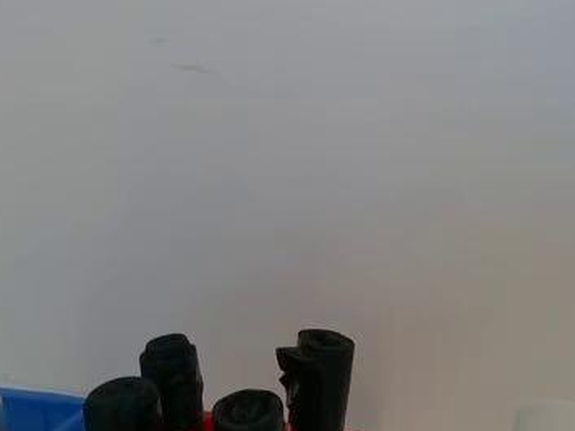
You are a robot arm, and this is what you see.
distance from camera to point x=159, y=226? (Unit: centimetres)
64.5cm

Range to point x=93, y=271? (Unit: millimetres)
689mm

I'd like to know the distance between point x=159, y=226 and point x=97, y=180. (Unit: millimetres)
77mm

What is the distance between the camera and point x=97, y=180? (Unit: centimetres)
66.2cm

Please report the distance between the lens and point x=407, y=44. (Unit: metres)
0.519m

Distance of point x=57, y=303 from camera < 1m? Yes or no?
yes

